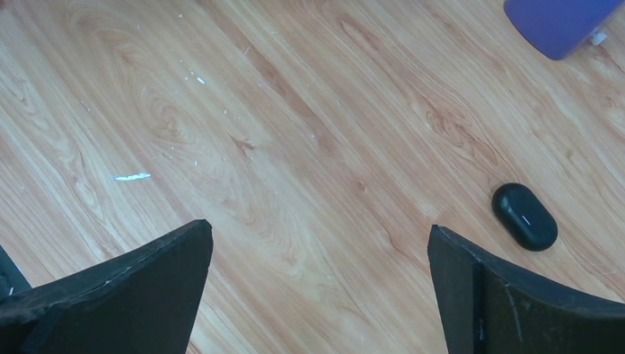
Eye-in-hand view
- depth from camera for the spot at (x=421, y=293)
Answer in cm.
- 32.8 cm, roughly.
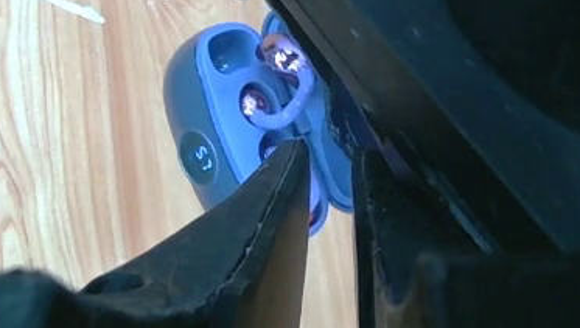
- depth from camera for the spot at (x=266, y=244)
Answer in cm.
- 9.3 cm, roughly.
